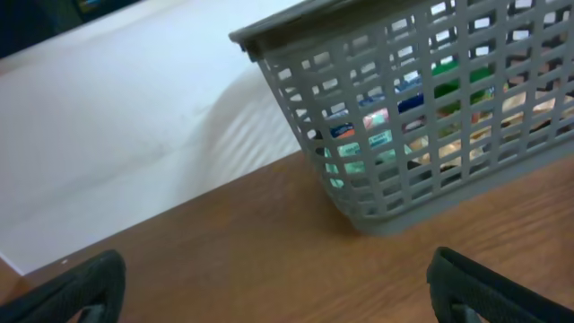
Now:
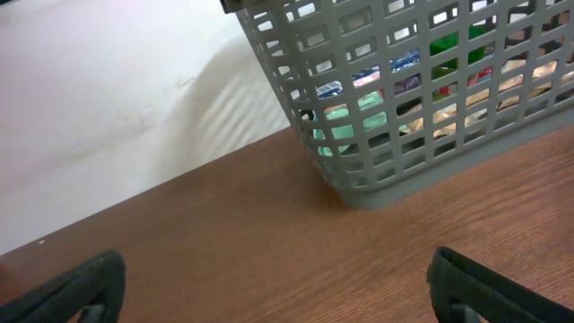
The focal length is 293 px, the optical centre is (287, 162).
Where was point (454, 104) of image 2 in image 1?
[458, 140]
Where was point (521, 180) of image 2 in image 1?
[526, 210]
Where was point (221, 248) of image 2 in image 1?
[237, 271]
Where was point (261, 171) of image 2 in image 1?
[274, 195]
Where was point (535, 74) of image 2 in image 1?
[535, 111]
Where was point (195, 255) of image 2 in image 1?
[213, 278]
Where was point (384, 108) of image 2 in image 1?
[393, 145]
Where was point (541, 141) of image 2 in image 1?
[545, 170]
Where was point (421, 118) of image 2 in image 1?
[427, 154]
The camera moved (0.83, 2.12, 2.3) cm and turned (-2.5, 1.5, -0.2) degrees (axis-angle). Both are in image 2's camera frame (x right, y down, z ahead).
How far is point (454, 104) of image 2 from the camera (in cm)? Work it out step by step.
Same point in image 1: (458, 140)
Lens distortion: small
Corrected for the turn = (458, 140) rotated by (2.5, -1.5, 0.2) degrees = (449, 128)
Disparity in y = 128 - 104 = 24 px
Pixels from centre = 128 - 162 = -34 px
Depth = (focal length * move down - pixels from centre * move ahead) / disparity = (293 * 2.12 - (-34) * 2.3) / 24 = (621.16 - (-78.2)) / 24 = 699.36 / 24 = 29.1 cm
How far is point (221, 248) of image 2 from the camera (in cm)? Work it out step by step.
Same point in image 1: (237, 271)
Lens distortion: small
Corrected for the turn = (237, 271) rotated by (2.5, -1.5, 0.2) degrees = (230, 257)
Disparity in x = 230 - 221 = 9 px, too small to triangulate
Estimated depth ~ 38.6 cm
